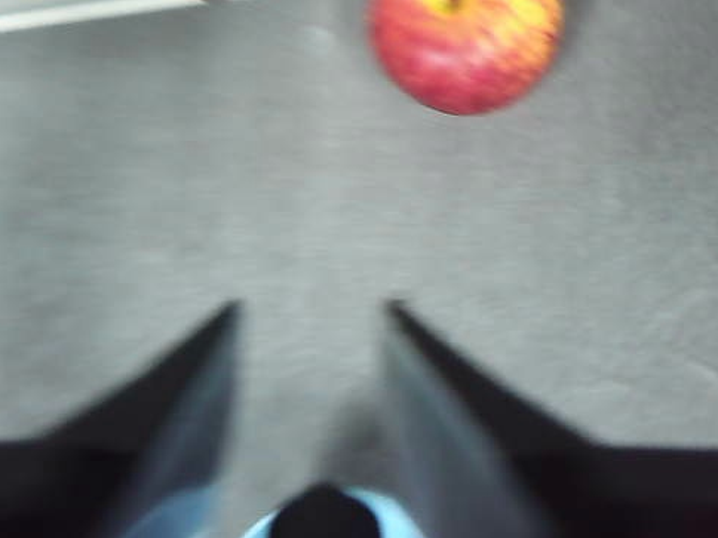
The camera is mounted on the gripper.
Prompt: Which way is the apple seen at (469, 18) from the hand, and how far along each of the hand's axes, in millimetres?
Response: right 58 mm, up 40 mm and forward 142 mm

